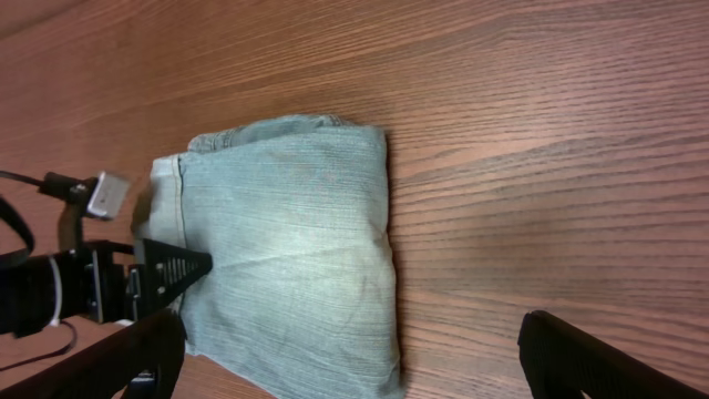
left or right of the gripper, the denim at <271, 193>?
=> left
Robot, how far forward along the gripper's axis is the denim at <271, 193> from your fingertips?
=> 0.243 m
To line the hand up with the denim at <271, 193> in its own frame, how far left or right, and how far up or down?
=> left: 0.078 m, then down: 0.068 m
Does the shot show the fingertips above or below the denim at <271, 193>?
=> below
